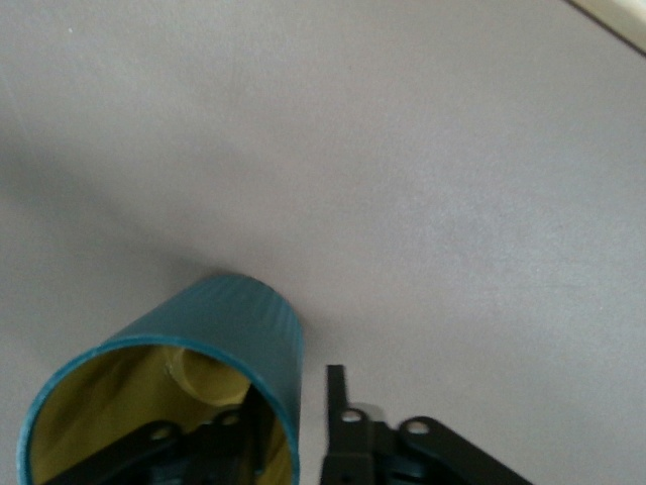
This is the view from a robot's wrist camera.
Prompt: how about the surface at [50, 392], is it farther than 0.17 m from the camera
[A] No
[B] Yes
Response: [A] No

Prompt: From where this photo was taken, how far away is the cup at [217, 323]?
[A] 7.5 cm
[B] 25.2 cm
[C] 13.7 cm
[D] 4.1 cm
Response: [C] 13.7 cm

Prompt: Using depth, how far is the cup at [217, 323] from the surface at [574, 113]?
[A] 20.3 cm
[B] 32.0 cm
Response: [A] 20.3 cm

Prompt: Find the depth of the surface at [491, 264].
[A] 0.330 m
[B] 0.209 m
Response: [B] 0.209 m

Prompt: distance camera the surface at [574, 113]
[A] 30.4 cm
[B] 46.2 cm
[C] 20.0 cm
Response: [C] 20.0 cm

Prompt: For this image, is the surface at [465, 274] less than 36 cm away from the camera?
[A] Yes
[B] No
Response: [A] Yes

